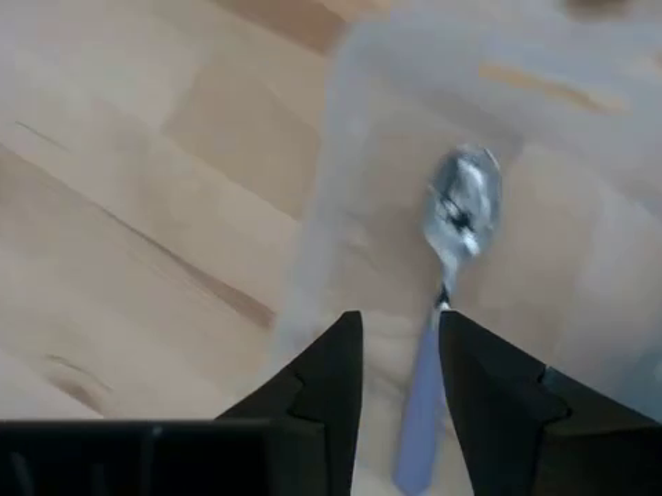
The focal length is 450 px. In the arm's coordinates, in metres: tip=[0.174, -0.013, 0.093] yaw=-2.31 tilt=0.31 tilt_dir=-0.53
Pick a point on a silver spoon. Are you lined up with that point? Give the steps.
Silver spoon: at (461, 215)
Spot straight below the gripper: (403, 276)
Error right in the image ≈ 0.025 m
Error up in the image ≈ 0.029 m
Image right, in the arm's axes = (cos(yaw), sin(yaw)) = (cos(-2.31), sin(-2.31)) = (-0.674, -0.739)
Image up, in the arm's axes = (-sin(yaw), cos(yaw)) = (0.739, -0.674)
Move = error right × image right + error up × image up = 0.025 × (-0.674, -0.739) + 0.029 × (0.739, -0.674) = (0.005, -0.038) m
Goal = tip + move = (0.174, -0.013) + (0.005, -0.038) = (0.179, -0.051) m
Distance to move = √(0.005² + (-0.038)²) = 0.038 m
Lined up (within 0.02 m)? 0.038 ≥ 0.02, so no
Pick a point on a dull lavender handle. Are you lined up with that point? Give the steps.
Dull lavender handle: at (418, 431)
Spot straight below the gripper: (403, 276)
Error right in the image ≈ 0.007 m
Error up in the image ≈ -0.075 m
Image right, in the arm's axes = (cos(yaw), sin(yaw)) = (cos(-2.31), sin(-2.31)) = (-0.674, -0.739)
Image up, in the arm's axes = (-sin(yaw), cos(yaw)) = (0.739, -0.674)
Move = error right × image right + error up × image up = 0.007 × (-0.674, -0.739) + (-0.075) × (0.739, -0.674) = (-0.060, 0.045) m
Goal = tip + move = (0.174, -0.013) + (-0.060, 0.045) = (0.114, 0.032) m
Distance to move = √((-0.060)² + 0.045²) = 0.075 m
Lined up (within 0.02 m)? 0.075 ≥ 0.02, so no
